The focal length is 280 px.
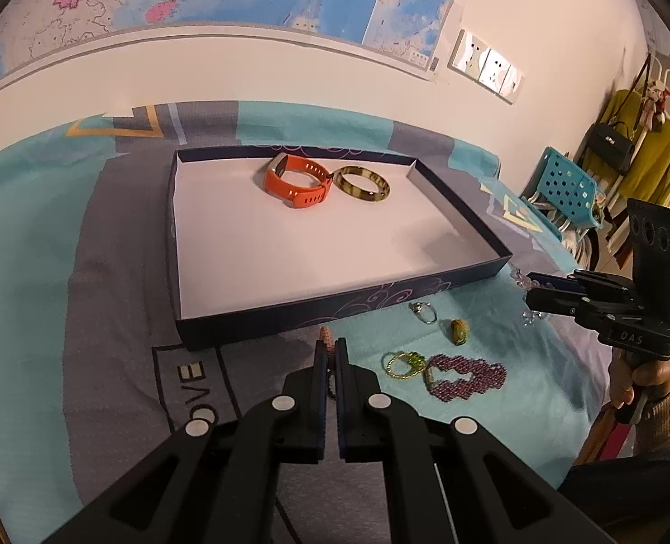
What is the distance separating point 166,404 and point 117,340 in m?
0.050

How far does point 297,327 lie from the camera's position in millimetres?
164

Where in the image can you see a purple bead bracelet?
[464,376]

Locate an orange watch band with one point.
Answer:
(296, 186)

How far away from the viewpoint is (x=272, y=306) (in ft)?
0.442

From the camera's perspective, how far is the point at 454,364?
0.580ft

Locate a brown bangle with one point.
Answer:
(362, 189)

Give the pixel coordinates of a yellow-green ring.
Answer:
(459, 331)

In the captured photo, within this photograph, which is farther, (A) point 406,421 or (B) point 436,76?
(B) point 436,76

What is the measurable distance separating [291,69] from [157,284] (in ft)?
1.066

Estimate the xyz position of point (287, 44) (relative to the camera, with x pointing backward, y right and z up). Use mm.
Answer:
(-269, -60, 298)

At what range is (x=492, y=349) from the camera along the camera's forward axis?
0.642ft

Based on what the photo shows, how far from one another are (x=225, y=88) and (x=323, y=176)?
0.635 feet

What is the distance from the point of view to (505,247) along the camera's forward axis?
25.3cm

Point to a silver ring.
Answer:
(424, 312)

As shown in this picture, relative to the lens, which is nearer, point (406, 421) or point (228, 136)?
point (406, 421)

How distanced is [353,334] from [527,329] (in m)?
0.188

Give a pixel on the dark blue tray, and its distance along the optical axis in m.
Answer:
[326,308], 0.160 m

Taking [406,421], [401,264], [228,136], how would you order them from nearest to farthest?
1. [406,421]
2. [401,264]
3. [228,136]

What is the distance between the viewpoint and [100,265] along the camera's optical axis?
0.470 ft

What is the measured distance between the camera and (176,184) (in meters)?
0.216

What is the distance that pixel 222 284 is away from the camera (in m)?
0.167

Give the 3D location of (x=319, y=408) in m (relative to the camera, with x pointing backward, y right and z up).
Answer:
(-0.078, -0.004, -0.042)
